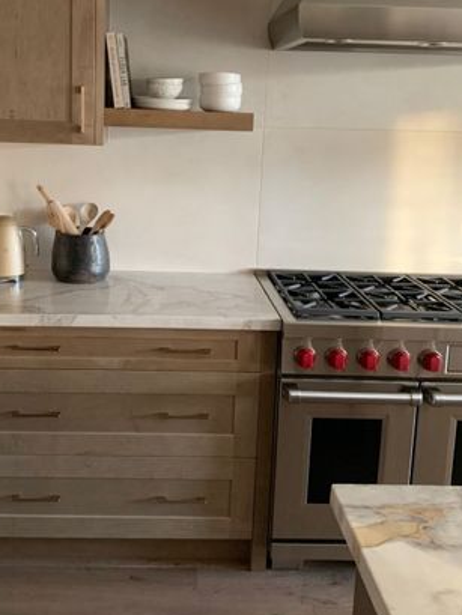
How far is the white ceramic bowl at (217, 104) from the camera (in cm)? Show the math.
Edges: (199, 103), (241, 105)
Real size ≈ 13.9 cm
Apparent size = √((241 - 199)² + (105 - 103)²) = 42 px
Focal length ≈ 710 px
Depth = focal length · real size / apparent size = 710 · 13.9 / 42 = 235.0 cm
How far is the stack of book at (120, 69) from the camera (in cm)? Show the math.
Edges: (115, 32), (121, 108)
Real size ≈ 24.7 cm
Apparent size = √((121 - 115)² + (108 - 32)²) = 76 px
Depth = focal length · real size / apparent size = 710 · 24.7 / 76 = 230.8 cm
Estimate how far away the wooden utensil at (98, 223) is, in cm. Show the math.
Edges: (85, 234), (111, 210)
Real size ≈ 12.2 cm
Apparent size = √((111 - 85)² + (234 - 210)²) = 35 px
Depth = focal length · real size / apparent size = 710 · 12.2 / 35 = 247.5 cm
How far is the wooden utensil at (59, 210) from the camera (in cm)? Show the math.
Edges: (42, 185), (70, 235)
Real size ≈ 19.4 cm
Apparent size = √((70 - 42)² + (235 - 185)²) = 57 px
Depth = focal length · real size / apparent size = 710 · 19.4 / 57 = 241.6 cm
